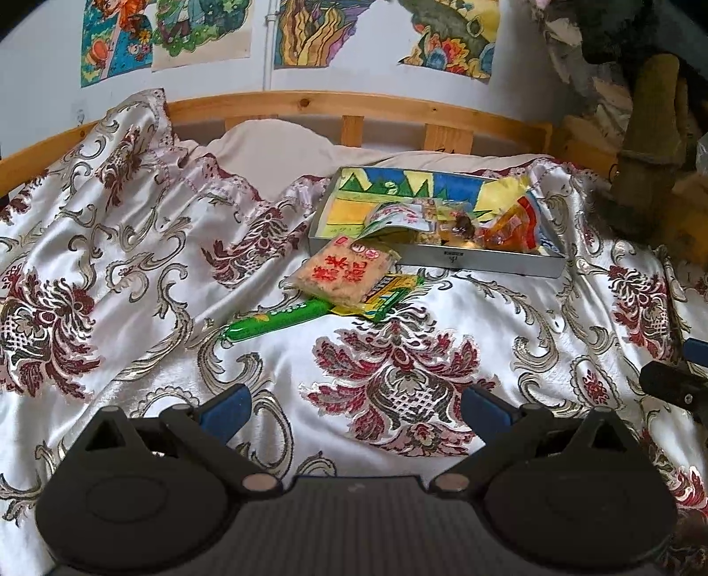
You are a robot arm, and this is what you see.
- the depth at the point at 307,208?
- Looks like 492 mm.
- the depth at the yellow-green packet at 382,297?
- Looks like 329 mm.
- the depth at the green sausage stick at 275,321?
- Looks like 298 mm.
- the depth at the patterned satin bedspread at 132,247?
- Looks like 368 mm.
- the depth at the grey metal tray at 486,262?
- Looks like 386 mm.
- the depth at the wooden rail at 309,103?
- Looks like 587 mm.
